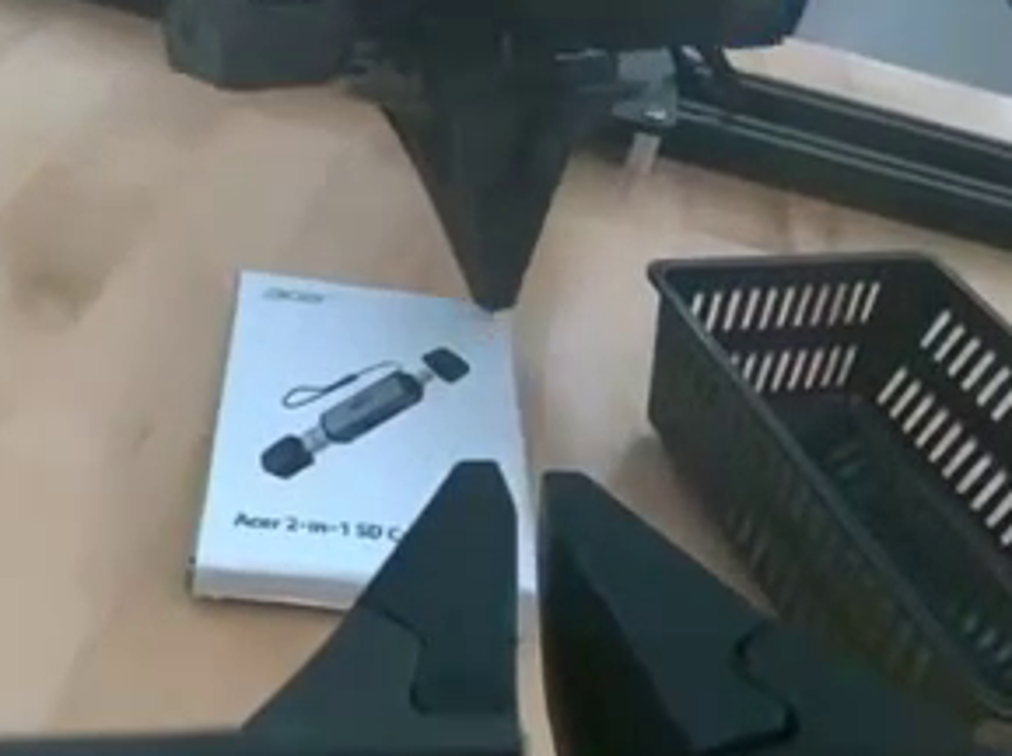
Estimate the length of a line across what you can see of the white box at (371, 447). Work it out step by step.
Actual size ≈ 8.3 cm
Edge pixels: (215, 433), (522, 462)
Size in the image = √((522 − 215)² + (462 − 433)²) = 308 px
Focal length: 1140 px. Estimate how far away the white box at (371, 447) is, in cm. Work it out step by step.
Depth = focal length × actual size ÷ size in the image = 1140 × 8.3 ÷ 308 = 30.7 cm
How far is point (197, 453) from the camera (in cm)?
31.2
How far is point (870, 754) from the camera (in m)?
0.06
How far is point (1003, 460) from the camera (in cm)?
34.3
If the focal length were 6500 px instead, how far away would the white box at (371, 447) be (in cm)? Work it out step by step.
Depth = focal length × actual size ÷ size in the image = 6500 × 8.3 ÷ 308 = 175.2 cm
